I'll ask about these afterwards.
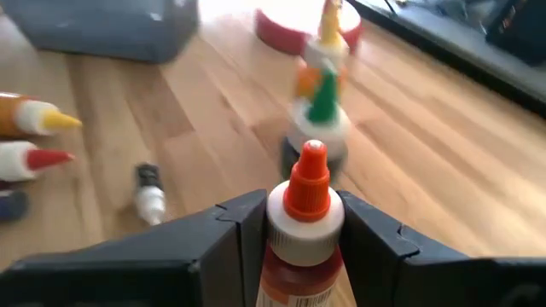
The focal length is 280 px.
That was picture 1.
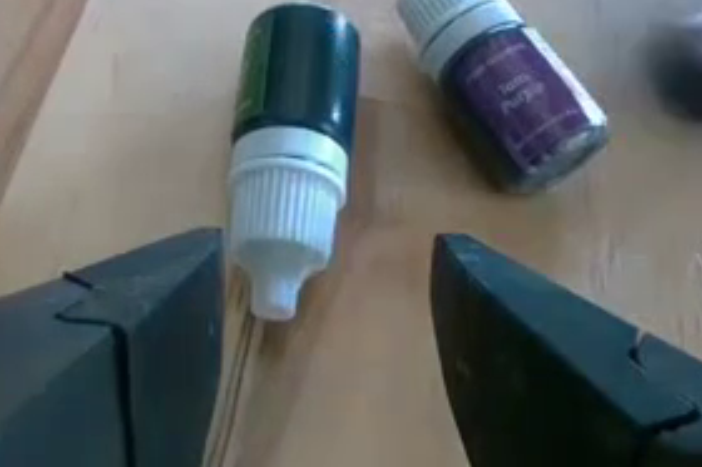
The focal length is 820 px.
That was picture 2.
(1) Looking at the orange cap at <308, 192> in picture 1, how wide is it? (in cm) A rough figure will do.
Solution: About 1 centimetre
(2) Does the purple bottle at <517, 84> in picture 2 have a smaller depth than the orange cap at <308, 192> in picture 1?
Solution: No
